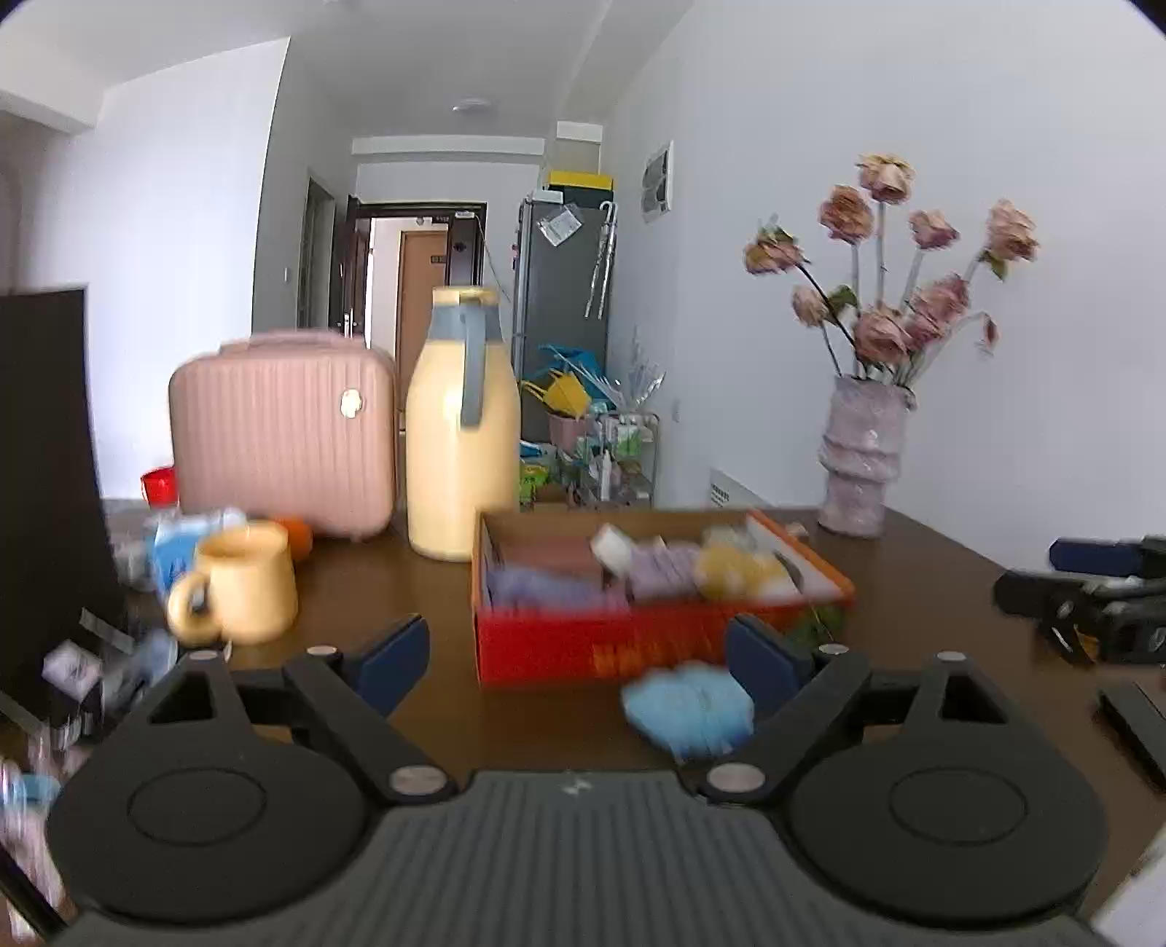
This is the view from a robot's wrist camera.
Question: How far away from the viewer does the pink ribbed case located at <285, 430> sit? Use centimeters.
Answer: approx. 58.4 centimeters

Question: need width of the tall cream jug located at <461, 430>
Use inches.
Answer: approx. 5.3 inches

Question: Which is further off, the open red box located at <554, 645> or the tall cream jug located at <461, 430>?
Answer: the tall cream jug

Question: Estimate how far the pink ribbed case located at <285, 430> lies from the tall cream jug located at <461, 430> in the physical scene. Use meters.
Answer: approx. 0.223 meters

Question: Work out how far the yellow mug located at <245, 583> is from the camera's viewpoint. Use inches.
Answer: approx. 16.0 inches

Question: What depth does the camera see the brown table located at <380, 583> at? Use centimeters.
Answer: approx. 55.7 centimeters

